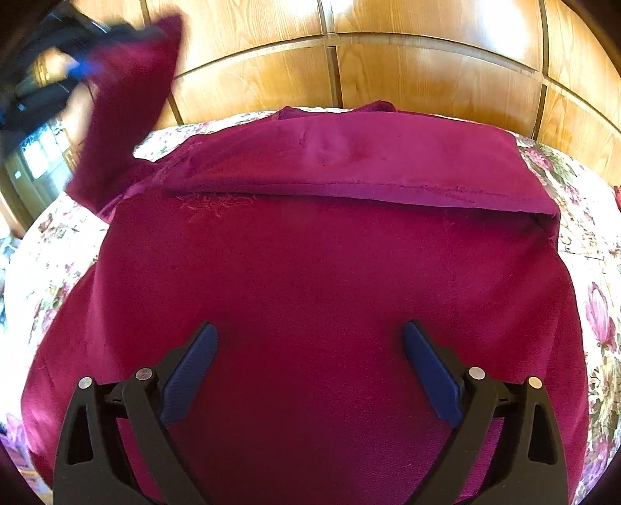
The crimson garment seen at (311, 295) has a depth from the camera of 11.9 cm.
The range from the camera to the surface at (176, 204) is 19.0 cm.
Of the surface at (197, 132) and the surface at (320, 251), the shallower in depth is the surface at (320, 251).
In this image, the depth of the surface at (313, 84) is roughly 34.1 cm.
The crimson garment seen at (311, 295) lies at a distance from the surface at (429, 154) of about 14.0 cm.
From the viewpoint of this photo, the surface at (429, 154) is 15.6 cm away.
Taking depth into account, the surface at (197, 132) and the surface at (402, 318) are 45.3 cm apart.
